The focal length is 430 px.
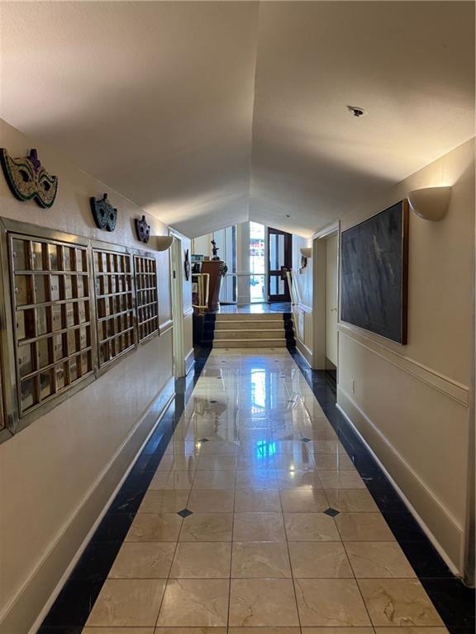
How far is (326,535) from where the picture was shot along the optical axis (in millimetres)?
2457

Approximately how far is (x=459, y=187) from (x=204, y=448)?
110 inches

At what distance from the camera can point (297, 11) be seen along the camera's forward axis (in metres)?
1.45

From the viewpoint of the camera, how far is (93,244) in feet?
8.77

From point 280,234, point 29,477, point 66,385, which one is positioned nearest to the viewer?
point 29,477

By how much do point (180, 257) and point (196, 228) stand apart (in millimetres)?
604

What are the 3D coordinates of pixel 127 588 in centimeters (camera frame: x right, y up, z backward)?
(-53, -130, -206)

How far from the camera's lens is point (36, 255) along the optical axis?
6.25ft

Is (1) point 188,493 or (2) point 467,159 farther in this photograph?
(1) point 188,493

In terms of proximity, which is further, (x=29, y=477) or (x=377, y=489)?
(x=377, y=489)

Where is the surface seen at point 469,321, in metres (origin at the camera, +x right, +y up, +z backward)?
(1.08, -0.02, -1.99)

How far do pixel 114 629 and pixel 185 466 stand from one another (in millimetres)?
1588

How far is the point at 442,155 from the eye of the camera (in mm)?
2291

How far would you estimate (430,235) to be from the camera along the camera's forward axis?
8.02ft

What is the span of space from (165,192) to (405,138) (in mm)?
2265

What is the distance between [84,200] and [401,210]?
2.01m

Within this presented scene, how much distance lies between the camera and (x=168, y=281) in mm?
5484

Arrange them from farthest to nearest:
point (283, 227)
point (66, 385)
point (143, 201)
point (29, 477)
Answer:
1. point (283, 227)
2. point (143, 201)
3. point (66, 385)
4. point (29, 477)

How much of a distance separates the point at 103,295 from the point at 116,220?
72 centimetres

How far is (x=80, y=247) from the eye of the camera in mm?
2453

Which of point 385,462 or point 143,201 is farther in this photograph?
point 143,201

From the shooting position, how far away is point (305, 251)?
7258 millimetres

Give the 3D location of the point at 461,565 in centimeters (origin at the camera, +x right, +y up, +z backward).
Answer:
(107, -120, -206)
